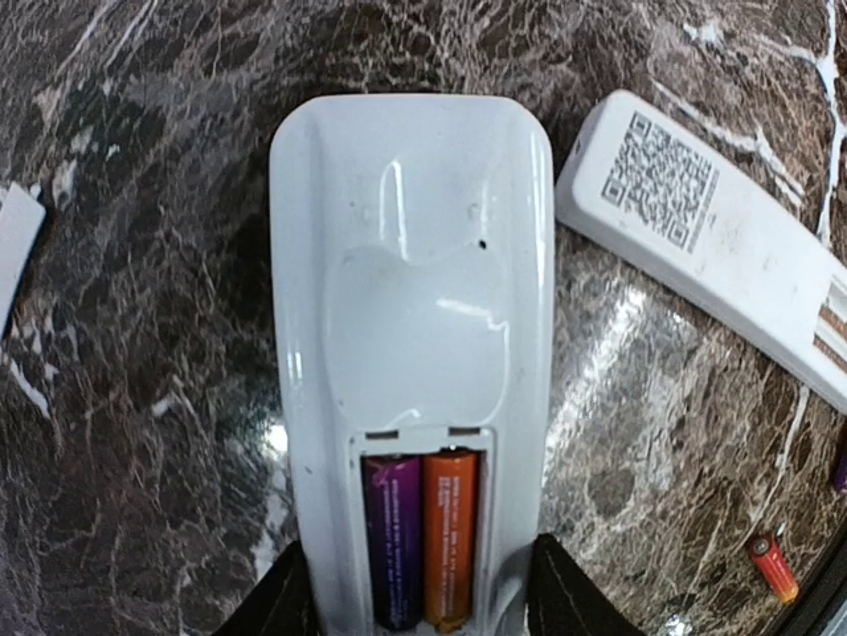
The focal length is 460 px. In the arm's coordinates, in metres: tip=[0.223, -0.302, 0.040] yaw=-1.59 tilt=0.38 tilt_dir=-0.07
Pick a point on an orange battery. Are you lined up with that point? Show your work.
Orange battery: pixel (447, 471)
Spot straight below the gripper: (422, 560)
Gap right in the picture ≈ 0.003 m
Gap up in the picture ≈ 0.028 m
Picture right, in the arm's axes = (cos(yaw), sin(yaw)) = (cos(-1.59), sin(-1.59)) = (-0.019, -1.000)
Picture up, in the arm's axes = (-sin(yaw), cos(yaw)) = (1.000, -0.019)
Move = gap right · picture right + gap up · picture up = 0.003 · (-0.019, -1.000) + 0.028 · (1.000, -0.019) = (0.028, -0.004) m
Target = tip + move = (0.223, -0.302) + (0.028, -0.004) = (0.251, -0.306) m
Distance to move = √(0.028² + (-0.004)²) = 0.028 m
Lined up (within 0.02 m)? 0.028 ≥ 0.02, so no
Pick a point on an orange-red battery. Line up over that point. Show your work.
Orange-red battery: pixel (762, 549)
Spot straight below the gripper: (422, 560)
Gap right in the picture ≈ 0.124 m
Gap up in the picture ≈ -0.033 m (measured in the arm's xy plane; from this camera angle, the point appears above the landing spot)
Picture right, in the arm's axes = (cos(yaw), sin(yaw)) = (cos(-1.59), sin(-1.59)) = (-0.019, -1.000)
Picture up, in the arm's axes = (-sin(yaw), cos(yaw)) = (1.000, -0.019)
Move = gap right · picture right + gap up · picture up = 0.124 · (-0.019, -1.000) + (-0.033) · (1.000, -0.019) = (-0.035, -0.123) m
Target = tip + move = (0.223, -0.302) + (-0.035, -0.123) = (0.188, -0.425) m
Distance to move = √((-0.035)² + (-0.123)²) = 0.128 m
Lined up before moving (within 0.02 m)? 0.128 ≥ 0.02, so no
